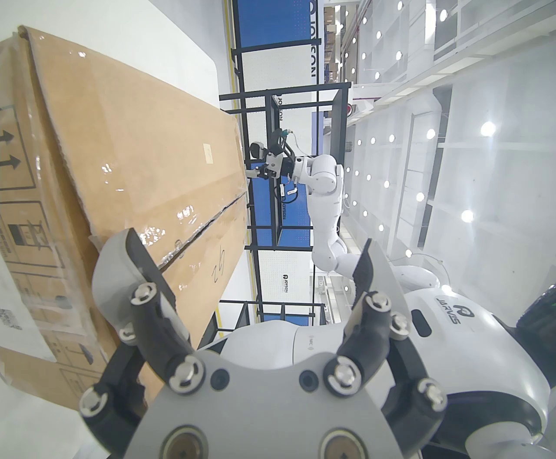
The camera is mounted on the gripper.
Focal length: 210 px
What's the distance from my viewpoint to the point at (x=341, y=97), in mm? approx. 887mm
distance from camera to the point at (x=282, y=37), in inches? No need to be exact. approx. 96in
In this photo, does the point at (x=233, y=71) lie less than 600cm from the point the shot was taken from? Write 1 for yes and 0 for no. 1
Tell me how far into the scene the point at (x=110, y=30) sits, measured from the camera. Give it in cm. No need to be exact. approx. 26cm
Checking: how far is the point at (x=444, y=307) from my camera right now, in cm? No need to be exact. approx. 38cm
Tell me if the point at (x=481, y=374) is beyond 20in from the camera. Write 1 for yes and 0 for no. 0
